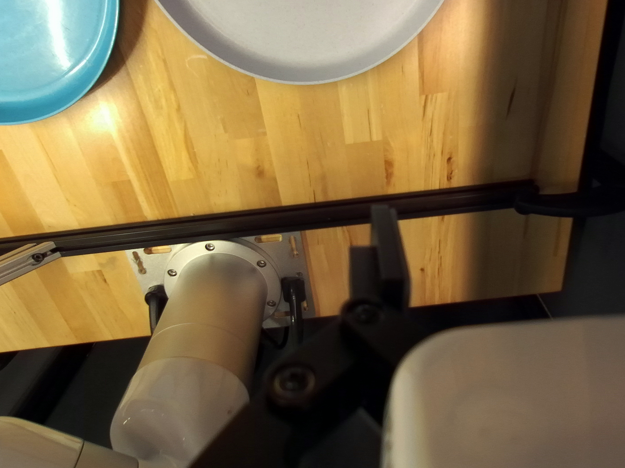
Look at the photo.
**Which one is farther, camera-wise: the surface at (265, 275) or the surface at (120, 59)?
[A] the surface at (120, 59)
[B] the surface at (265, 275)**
B

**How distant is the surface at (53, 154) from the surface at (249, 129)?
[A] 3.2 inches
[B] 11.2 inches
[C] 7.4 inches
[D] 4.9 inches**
C

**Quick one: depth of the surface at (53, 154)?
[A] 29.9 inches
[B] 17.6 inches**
B

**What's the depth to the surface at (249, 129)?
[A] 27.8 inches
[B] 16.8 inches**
B

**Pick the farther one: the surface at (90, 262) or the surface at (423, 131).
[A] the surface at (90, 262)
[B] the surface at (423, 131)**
A

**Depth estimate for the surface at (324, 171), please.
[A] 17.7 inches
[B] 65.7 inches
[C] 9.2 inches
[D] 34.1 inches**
A

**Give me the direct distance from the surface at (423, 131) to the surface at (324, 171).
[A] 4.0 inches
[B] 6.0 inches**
A

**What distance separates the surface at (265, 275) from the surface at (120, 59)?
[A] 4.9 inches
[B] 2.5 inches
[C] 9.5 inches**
C

